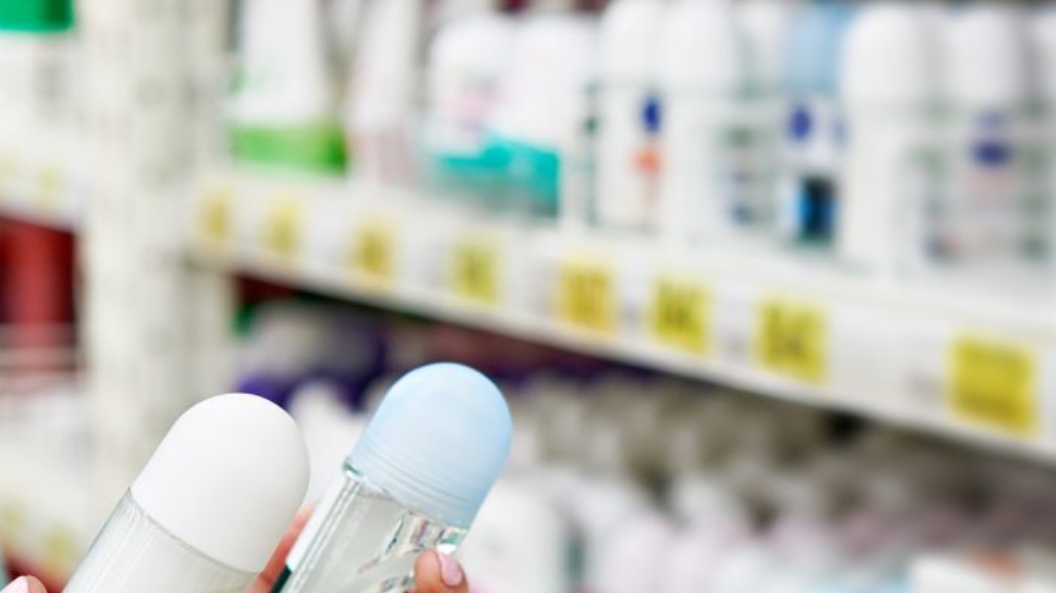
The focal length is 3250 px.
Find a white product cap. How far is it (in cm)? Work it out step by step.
Location: (227, 479)
Opposite edges: (185, 540), (277, 406)
Apparent size = √((277 - 185)² + (540 - 406)²) = 163 px
True size ≈ 3.7 cm
Distance = focal length × true size / apparent size = 3250 × 3.7 / 163 = 73.8 cm
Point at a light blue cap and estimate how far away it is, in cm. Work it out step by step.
Location: (437, 441)
Opposite edges: (402, 503), (478, 370)
Apparent size = √((478 - 402)² + (503 - 370)²) = 153 px
True size ≈ 3.7 cm
Distance = focal length × true size / apparent size = 3250 × 3.7 / 153 = 78.6 cm
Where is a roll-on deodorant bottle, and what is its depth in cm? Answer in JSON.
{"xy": [378, 530], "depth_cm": 80.7}
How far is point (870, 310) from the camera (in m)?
1.172
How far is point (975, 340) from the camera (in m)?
1.105
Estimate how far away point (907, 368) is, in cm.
114.0
